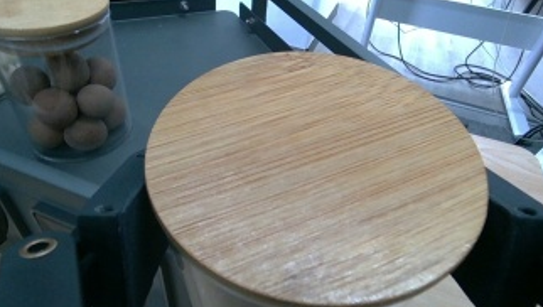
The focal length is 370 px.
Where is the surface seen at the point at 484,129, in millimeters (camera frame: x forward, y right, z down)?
(1573, 904, -105)

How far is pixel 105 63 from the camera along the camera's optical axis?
0.575 feet

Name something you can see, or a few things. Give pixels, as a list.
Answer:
- round bamboo lid [316,174]

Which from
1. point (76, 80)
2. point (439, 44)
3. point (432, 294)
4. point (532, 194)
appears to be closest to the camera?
point (76, 80)

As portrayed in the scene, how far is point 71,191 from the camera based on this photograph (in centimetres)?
16.0

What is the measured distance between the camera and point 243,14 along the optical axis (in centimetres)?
33.9

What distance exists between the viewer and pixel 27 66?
6.19 inches

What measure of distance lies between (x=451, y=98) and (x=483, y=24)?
0.344 m

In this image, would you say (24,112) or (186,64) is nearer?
(24,112)

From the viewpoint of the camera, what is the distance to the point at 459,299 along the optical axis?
10.34 inches

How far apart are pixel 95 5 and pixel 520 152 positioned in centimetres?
43.8

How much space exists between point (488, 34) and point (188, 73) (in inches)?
69.71

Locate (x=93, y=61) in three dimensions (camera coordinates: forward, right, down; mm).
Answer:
(169, -84, -43)

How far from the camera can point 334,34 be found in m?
0.235

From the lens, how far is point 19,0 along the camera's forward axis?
0.161m

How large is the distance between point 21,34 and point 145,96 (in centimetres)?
10.2

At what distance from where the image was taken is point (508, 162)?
394mm

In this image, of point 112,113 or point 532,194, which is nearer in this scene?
point 112,113
